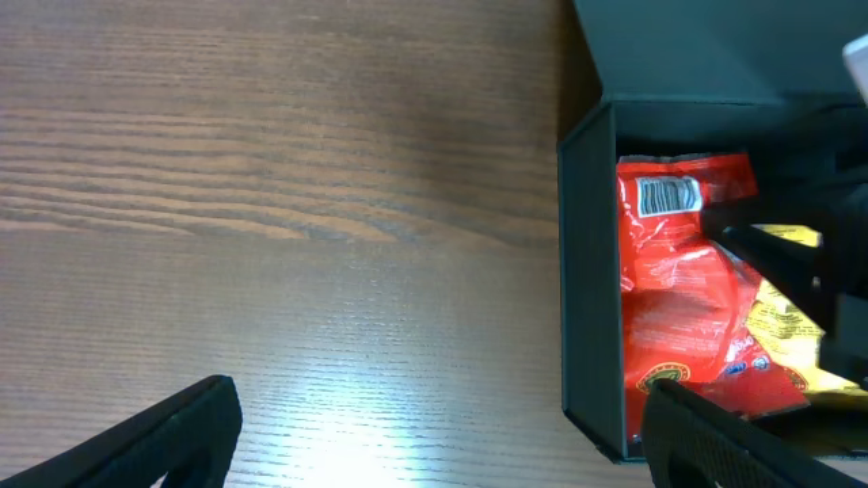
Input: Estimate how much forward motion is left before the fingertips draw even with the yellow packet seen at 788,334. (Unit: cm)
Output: 12.9
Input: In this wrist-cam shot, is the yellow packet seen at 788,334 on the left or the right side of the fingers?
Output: right
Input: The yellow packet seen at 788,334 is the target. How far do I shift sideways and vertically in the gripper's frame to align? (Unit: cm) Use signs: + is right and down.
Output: (19.9, 8.2)
